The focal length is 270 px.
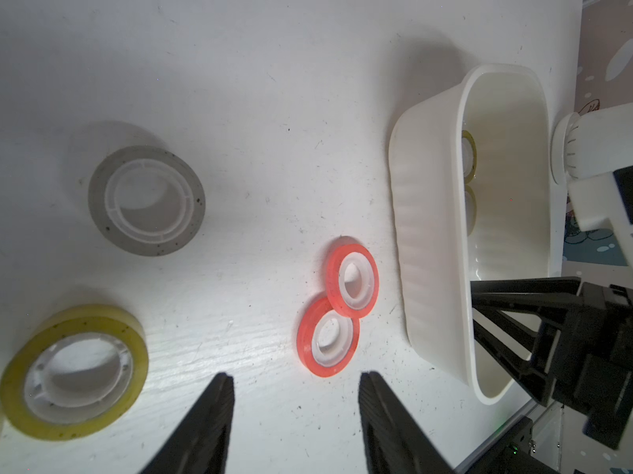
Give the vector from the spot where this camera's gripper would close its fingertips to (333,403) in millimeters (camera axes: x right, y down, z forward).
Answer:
(19, 74, 117)

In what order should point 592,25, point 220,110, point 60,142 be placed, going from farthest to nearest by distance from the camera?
point 592,25 → point 220,110 → point 60,142

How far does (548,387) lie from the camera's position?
0.169m

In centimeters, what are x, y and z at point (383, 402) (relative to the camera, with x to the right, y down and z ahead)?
(1.9, 4.5, 7.9)

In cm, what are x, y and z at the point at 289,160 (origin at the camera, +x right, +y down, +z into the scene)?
(-1.8, -4.8, 17.4)

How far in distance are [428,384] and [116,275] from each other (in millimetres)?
301

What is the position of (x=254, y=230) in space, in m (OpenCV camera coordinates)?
(-0.039, -0.004, 0.163)

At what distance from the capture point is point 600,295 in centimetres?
18.2

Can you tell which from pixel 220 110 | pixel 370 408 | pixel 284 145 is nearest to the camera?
pixel 370 408

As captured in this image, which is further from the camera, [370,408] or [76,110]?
[76,110]

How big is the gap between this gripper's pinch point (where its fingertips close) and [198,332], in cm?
8.0

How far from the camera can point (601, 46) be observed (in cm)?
55.1

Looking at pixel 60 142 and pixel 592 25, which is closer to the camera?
pixel 60 142

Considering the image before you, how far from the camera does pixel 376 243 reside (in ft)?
0.756

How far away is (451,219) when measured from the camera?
0.605 ft

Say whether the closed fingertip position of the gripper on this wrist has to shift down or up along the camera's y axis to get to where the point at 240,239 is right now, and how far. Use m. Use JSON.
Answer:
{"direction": "up", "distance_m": 0.047}

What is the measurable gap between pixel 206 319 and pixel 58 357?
2.54 inches

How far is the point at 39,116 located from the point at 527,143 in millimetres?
361

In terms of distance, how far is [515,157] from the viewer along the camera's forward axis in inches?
10.91

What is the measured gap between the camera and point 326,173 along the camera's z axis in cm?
19.4

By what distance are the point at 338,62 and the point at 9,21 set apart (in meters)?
0.172

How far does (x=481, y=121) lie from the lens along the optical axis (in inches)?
10.60

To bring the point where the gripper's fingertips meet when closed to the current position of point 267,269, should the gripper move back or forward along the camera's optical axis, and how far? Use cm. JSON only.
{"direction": "forward", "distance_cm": 7.4}

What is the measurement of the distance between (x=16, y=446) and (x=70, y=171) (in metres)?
0.113

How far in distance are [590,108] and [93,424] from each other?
856 mm

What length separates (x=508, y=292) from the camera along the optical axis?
8.66 inches

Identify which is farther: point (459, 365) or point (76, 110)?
point (459, 365)
